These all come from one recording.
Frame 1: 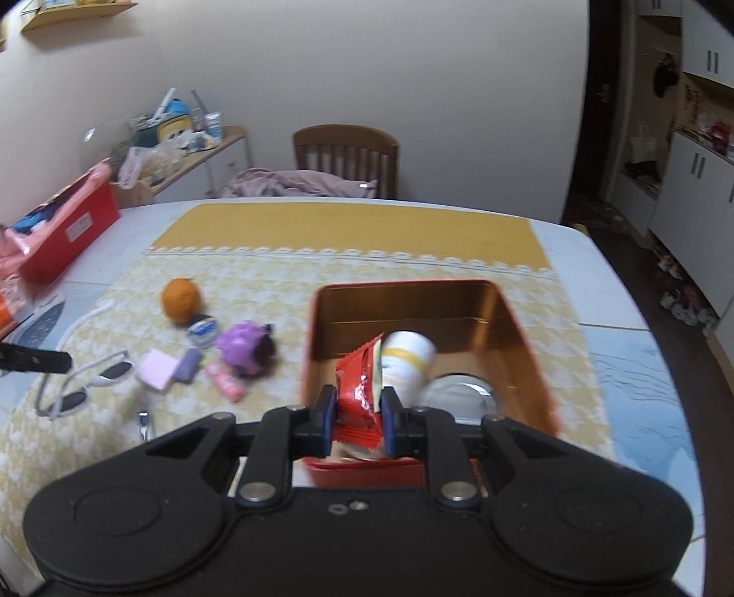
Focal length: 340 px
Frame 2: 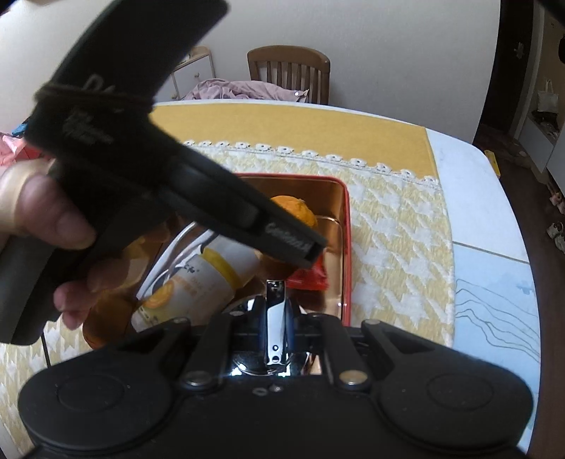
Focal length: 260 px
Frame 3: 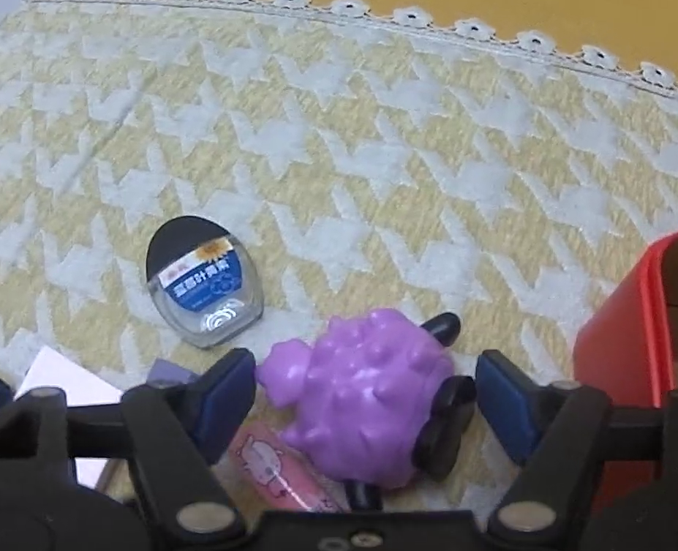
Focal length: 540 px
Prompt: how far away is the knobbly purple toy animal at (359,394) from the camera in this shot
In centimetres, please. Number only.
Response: 13.9

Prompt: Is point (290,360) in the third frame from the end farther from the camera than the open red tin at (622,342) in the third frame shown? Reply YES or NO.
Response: YES.

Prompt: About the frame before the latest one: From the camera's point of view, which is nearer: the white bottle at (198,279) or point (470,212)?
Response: white bottle at (198,279)

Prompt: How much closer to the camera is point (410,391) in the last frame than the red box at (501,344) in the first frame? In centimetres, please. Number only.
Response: 17.8

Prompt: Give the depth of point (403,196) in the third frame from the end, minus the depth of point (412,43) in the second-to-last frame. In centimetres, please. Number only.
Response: 55.7

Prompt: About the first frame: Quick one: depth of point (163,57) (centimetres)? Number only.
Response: 93.1

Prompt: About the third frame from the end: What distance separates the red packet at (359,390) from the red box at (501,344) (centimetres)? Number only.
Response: 23.2

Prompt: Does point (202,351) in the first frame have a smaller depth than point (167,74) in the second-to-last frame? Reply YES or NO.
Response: NO.

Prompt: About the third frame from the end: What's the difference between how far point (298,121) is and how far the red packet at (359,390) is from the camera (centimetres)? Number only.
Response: 99.3

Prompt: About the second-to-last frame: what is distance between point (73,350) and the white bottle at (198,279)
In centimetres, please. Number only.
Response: 17.8

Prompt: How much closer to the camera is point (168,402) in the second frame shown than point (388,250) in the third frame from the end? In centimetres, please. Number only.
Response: 44.2

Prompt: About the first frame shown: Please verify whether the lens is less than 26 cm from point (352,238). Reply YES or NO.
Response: NO.

